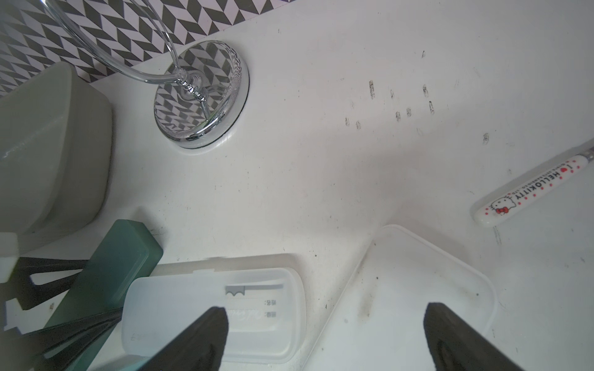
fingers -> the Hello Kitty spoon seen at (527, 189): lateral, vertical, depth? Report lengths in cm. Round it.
right: 17, up: 2, forward: 9
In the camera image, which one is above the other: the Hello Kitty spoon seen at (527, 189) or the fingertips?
the Hello Kitty spoon seen at (527, 189)
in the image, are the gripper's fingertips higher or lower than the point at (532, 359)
higher
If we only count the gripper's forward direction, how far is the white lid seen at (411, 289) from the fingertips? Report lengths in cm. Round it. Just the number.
4
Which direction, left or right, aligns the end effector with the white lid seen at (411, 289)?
right
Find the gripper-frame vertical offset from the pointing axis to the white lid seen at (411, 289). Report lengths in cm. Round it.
down: 4
